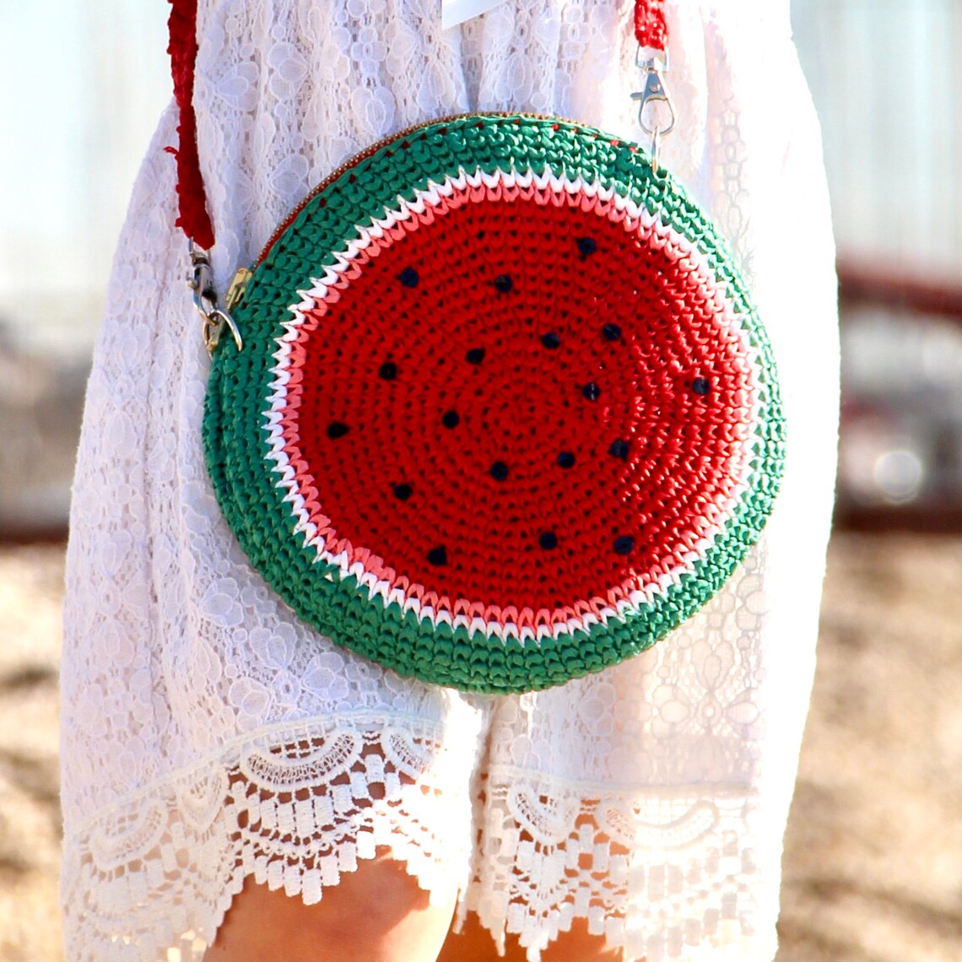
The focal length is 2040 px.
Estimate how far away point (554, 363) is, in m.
0.65
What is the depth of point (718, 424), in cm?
67.0
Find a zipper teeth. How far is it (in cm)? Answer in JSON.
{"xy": [372, 151], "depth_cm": 65.1}
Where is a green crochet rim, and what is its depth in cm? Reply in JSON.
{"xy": [256, 379], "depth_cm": 64.7}
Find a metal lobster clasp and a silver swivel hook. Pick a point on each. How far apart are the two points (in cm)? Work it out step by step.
Metal lobster clasp: pixel (208, 301), depth ≈ 65.9 cm
Silver swivel hook: pixel (654, 98), depth ≈ 66.2 cm
Offset across the image ≈ 15.8 cm
Depth offset = 66.2 - 65.9 = 0.3 cm
Distance = sqrt(offset across the image^2 + depth offset^2) = sqrt(15.8^2 + 0.3^2) = 15.8 cm
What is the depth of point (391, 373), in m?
0.65
